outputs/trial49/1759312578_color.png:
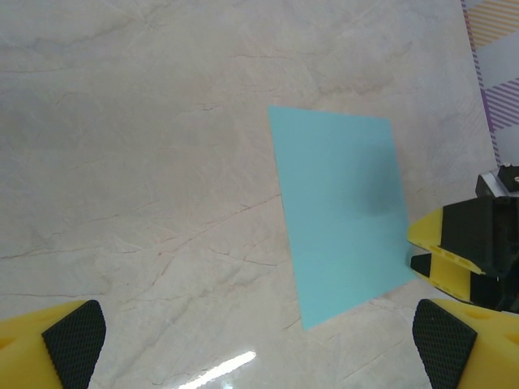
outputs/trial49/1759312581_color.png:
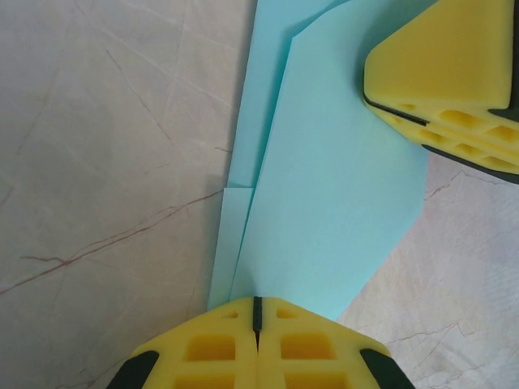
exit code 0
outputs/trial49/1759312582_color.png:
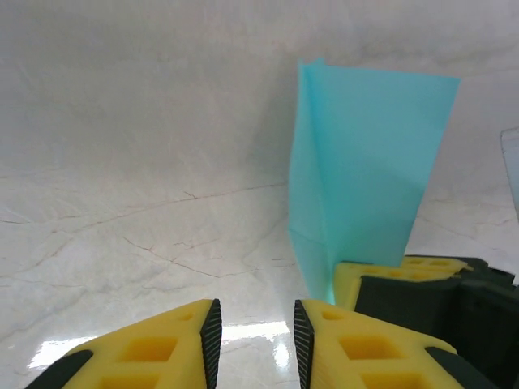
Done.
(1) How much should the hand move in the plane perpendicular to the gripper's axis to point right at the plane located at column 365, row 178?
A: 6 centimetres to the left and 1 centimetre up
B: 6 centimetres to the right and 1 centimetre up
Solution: B
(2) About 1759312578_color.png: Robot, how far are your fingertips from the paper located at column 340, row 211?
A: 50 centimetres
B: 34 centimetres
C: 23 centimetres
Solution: C
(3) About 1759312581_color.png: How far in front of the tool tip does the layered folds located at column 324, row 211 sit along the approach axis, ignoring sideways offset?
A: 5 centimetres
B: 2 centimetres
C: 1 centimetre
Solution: B
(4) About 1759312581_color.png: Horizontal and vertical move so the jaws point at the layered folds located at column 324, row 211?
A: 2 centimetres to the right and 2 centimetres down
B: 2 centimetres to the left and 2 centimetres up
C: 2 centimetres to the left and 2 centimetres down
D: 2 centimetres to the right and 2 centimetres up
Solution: D
